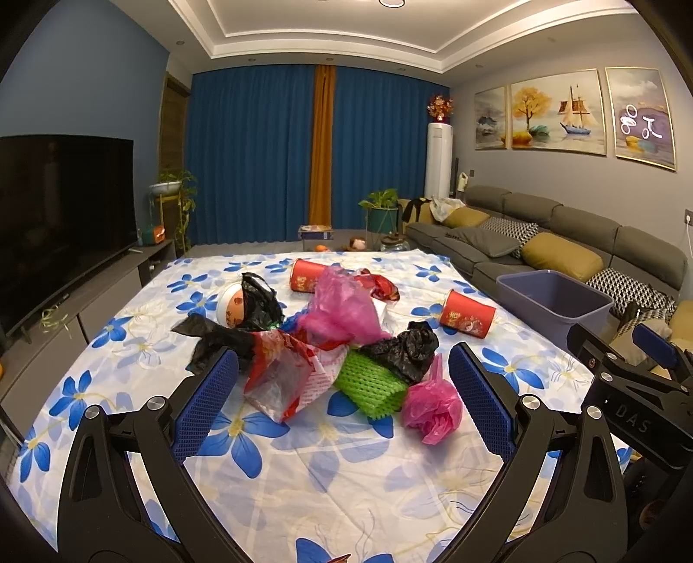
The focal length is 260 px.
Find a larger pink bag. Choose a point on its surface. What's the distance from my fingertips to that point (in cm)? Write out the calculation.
Where the fingertips would meet: pixel (342, 344), depth ≈ 13.1 cm
Larger pink bag: pixel (342, 309), depth ≈ 27.5 cm
Forward = object depth − fingertip depth = 27.5 − 13.1 = 14.4 cm
Right of the fingertips ≈ 0.0 cm
Down from the fingertips ≈ 0.1 cm
Distance = √(forward² + right² + down²) = √(14.4² + 0.0² + 0.1²) = 14.4 cm
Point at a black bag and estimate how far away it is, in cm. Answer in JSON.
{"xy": [407, 349], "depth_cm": 27.6}
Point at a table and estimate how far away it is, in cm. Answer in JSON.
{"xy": [303, 455], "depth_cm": 19.6}
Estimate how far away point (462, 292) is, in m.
0.541
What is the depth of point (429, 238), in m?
2.320
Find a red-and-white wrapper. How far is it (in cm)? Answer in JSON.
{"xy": [286, 368], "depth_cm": 25.6}
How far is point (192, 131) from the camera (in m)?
2.659
